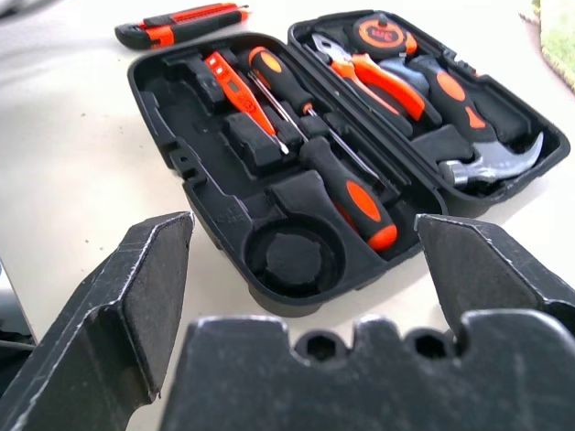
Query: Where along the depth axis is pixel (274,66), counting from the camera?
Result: around 0.300 metres
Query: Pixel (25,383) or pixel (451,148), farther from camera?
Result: pixel (451,148)
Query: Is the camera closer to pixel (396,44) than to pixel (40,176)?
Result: no
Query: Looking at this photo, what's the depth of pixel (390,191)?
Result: around 0.251 metres
